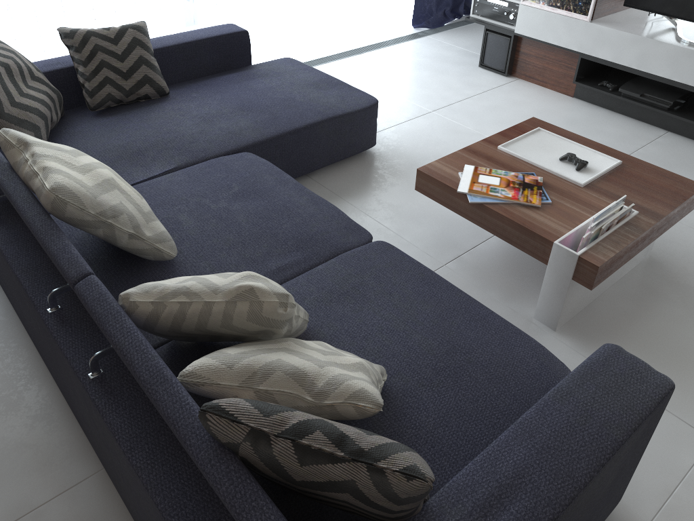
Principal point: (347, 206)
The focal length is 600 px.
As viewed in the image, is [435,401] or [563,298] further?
[563,298]

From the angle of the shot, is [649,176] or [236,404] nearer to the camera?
[236,404]

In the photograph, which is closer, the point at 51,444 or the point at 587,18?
the point at 51,444

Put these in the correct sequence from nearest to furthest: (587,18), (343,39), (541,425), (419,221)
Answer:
(541,425), (419,221), (587,18), (343,39)

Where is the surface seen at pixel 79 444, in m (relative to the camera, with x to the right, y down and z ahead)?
(-0.76, 0.68, 1.71)

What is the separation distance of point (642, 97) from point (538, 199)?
179 cm

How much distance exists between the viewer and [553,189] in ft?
7.52

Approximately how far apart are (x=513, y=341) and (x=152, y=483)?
100 centimetres

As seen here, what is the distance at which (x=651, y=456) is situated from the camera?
1.73 meters

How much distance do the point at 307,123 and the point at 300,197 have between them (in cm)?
65

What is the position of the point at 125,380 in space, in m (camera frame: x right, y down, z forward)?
(-0.50, 0.39, 1.36)

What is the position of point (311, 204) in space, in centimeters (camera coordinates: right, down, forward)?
(-13, -1, 224)

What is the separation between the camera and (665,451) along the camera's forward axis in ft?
5.71

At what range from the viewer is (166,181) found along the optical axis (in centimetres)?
233

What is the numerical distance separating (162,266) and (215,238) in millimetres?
203

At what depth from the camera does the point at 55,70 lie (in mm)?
2770

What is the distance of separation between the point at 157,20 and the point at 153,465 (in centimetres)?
308

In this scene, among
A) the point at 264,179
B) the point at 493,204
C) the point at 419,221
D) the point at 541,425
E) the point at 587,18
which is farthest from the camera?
the point at 587,18

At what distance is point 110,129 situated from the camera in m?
2.64

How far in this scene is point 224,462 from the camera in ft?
3.31

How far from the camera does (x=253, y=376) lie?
1189 millimetres

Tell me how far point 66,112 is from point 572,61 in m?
3.00

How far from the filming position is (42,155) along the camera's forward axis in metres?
1.71
